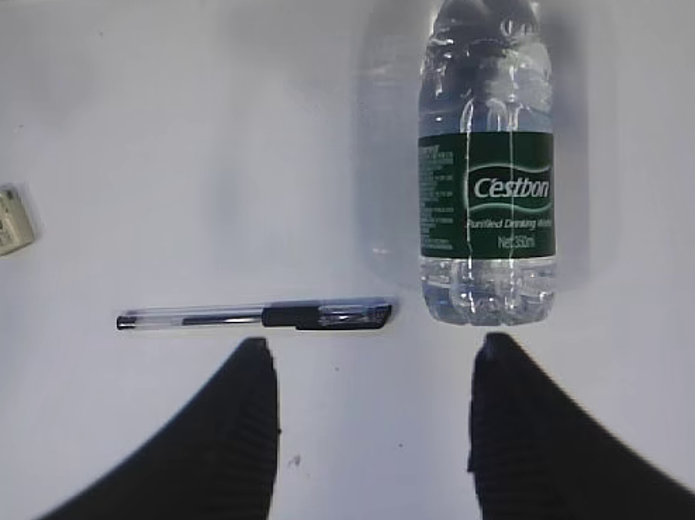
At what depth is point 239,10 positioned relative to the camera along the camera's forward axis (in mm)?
358

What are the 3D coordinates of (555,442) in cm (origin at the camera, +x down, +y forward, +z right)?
(2.2, 8.4, 2.5)

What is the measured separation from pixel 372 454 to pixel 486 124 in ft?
0.604

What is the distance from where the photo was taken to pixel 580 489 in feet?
0.242

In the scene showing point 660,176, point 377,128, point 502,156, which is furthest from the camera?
point 377,128

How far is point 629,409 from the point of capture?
33.3 cm

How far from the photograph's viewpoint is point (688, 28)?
0.309 metres

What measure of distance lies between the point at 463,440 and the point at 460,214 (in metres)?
0.130

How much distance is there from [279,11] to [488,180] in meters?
0.153

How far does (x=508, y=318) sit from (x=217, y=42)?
0.684 ft

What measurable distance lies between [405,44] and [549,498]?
0.296 m

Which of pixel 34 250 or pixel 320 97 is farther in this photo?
pixel 34 250

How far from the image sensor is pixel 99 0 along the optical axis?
37.6 cm

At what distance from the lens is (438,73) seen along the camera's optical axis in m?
0.293

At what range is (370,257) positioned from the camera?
0.356 metres

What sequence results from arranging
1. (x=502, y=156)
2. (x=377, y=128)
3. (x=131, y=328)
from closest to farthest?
(x=502, y=156), (x=377, y=128), (x=131, y=328)

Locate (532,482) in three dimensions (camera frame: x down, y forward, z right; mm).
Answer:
(26, 84, 22)

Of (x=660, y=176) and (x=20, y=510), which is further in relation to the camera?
(x=20, y=510)

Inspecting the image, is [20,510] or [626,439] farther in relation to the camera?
[20,510]

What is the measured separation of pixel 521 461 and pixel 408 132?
0.889ft

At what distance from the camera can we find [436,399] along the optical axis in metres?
0.355

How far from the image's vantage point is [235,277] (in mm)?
374

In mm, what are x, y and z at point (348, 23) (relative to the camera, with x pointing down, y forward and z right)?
(-121, 346, 0)
